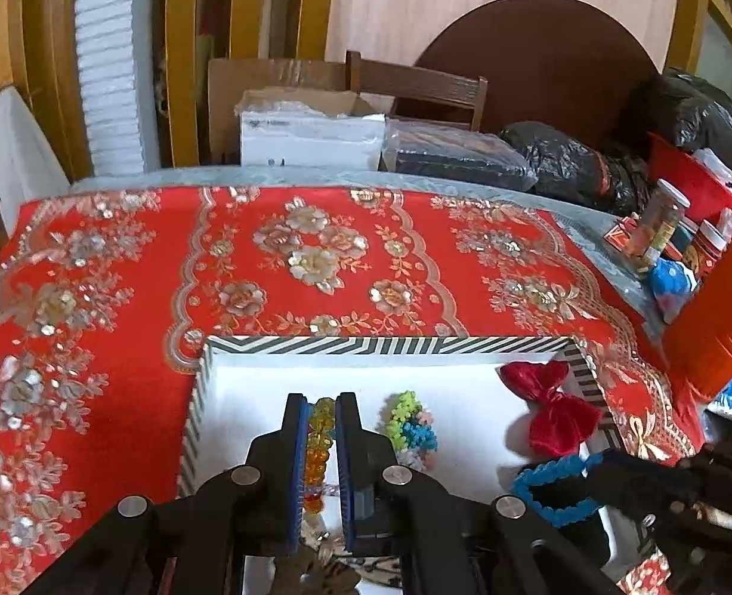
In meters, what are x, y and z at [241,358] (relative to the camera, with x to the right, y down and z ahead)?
(-0.092, 0.045, 0.260)

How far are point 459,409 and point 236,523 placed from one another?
24.4 cm

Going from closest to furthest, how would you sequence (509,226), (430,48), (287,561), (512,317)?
1. (287,561)
2. (512,317)
3. (509,226)
4. (430,48)

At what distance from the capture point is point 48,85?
0.58 metres

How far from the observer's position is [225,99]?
2.611 feet

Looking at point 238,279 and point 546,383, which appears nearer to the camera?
point 546,383

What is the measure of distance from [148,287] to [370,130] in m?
0.46

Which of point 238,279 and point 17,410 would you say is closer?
point 17,410

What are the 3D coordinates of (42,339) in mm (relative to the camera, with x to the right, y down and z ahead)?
(-299, 38, 242)

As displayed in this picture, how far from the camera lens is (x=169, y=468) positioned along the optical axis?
0.20 metres

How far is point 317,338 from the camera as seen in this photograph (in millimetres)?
262

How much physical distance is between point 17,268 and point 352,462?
472 mm

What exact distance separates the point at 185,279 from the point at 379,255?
0.21 meters

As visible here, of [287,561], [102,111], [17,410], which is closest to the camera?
[287,561]

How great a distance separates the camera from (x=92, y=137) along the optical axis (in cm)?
78.5

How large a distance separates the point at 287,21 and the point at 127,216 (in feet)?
2.54

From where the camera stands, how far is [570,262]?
505 mm

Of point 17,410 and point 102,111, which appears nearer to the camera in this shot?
point 17,410

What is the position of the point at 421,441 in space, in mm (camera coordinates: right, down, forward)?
(41, 100, 242)

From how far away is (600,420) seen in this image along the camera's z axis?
0.873 feet

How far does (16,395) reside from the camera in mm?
195

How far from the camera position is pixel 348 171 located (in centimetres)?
57.6

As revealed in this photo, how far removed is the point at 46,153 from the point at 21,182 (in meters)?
0.11
